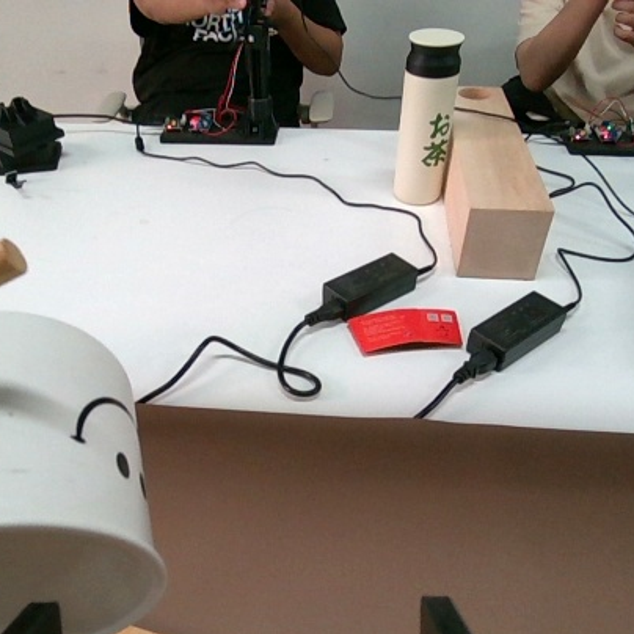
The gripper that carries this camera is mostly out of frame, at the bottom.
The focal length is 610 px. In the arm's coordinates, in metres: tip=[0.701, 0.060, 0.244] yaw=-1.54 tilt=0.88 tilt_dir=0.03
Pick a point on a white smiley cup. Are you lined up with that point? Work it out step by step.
White smiley cup: at (3, 435)
Going straight down, the gripper lands: below the image
Offset right in the image ≈ -0.065 m
Offset up in the image ≈ 0.036 m
Image right, in the arm's axes = (cos(yaw), sin(yaw)) = (cos(-1.54), sin(-1.54)) = (0.031, -1.000)
Image up, in the arm's axes = (-sin(yaw), cos(yaw)) = (1.000, 0.031)
Move = offset right × image right + offset up × image up = -0.065 × (0.031, -1.000) + 0.036 × (1.000, 0.031) = (0.034, 0.066) m
Goal = tip + move = (0.701, 0.060) + (0.034, 0.066) = (0.735, 0.126) m
Distance to move = √(0.034² + 0.066²) = 0.074 m
Lined up (within 0.02 m)? 0.074 ≥ 0.02, so no
